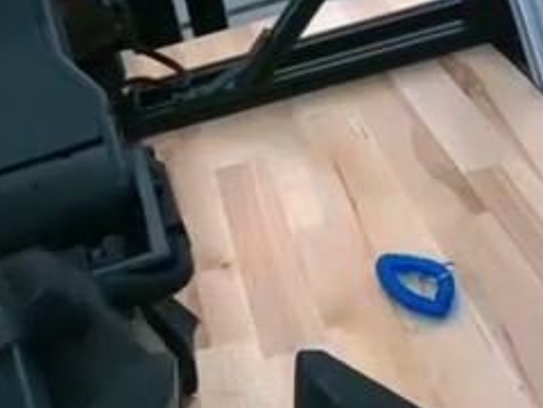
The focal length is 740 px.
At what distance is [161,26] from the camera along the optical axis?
3.424 feet

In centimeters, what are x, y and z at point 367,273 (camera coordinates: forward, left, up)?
(50.4, -6.3, -4.7)

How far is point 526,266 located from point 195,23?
703mm

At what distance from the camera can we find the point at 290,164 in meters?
0.62

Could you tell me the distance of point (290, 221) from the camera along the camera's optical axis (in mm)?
559

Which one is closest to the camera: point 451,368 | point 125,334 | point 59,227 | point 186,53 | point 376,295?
point 125,334

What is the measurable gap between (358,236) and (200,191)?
0.15 meters

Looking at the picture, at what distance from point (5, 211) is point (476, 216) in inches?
14.39

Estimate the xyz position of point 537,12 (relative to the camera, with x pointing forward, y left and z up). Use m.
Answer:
(0.642, -0.214, 0.155)

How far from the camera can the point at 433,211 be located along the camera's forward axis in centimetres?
54.2

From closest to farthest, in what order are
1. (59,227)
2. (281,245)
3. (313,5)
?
1. (59,227)
2. (281,245)
3. (313,5)

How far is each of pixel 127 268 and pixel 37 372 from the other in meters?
0.06

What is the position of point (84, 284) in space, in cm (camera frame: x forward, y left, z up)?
(18.8, 4.9, -2.1)

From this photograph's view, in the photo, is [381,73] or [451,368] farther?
[381,73]

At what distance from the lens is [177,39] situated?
1.06 metres

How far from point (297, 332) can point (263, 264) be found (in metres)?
0.07

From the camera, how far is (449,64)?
69.6 centimetres

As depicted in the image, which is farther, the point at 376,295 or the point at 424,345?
the point at 376,295

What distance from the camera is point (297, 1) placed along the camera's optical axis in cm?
65.6

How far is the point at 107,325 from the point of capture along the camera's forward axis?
0.586 feet

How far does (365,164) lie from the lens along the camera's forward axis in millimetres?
600

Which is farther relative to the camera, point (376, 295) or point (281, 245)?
point (281, 245)

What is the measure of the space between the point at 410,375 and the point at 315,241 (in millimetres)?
137
